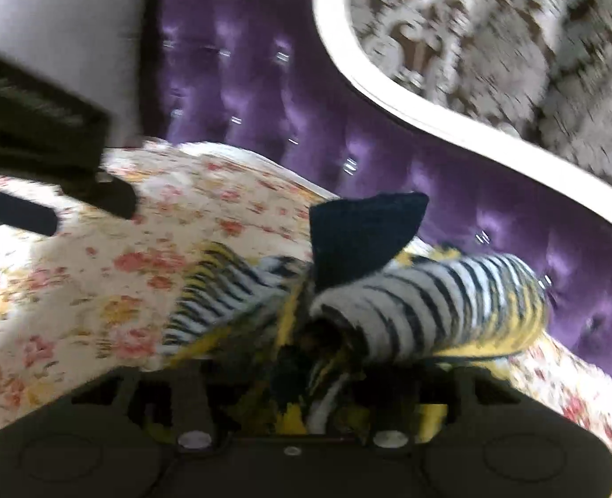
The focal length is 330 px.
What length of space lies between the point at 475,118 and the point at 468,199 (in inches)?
4.52

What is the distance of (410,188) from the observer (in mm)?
366

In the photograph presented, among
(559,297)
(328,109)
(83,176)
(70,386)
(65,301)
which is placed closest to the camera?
(83,176)

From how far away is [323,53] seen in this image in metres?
0.395

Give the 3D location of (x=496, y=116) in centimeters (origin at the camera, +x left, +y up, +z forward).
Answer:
(-23.2, 16.4, 33.0)

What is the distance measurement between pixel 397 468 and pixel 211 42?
518mm

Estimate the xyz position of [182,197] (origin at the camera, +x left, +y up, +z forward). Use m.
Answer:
(0.115, 0.049, 0.292)

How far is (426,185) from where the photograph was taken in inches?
13.99

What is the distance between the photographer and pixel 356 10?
1.216ft

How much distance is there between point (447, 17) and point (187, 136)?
0.413m

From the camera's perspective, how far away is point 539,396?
8.21 inches

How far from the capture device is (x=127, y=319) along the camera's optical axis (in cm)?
16.4

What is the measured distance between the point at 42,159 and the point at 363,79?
1.334ft

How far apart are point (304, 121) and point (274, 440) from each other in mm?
405

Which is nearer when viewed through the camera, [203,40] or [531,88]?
[531,88]

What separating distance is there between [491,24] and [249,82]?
0.336 meters

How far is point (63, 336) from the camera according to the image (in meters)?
0.138

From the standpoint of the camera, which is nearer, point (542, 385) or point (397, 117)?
point (542, 385)

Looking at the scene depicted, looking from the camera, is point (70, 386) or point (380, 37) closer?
point (70, 386)

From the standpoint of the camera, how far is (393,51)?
372mm

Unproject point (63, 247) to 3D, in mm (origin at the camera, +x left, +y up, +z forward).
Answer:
(172, 4, 188)

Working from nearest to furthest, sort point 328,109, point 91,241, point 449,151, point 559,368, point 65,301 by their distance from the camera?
point 65,301, point 91,241, point 559,368, point 449,151, point 328,109

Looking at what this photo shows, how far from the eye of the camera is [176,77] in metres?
0.422
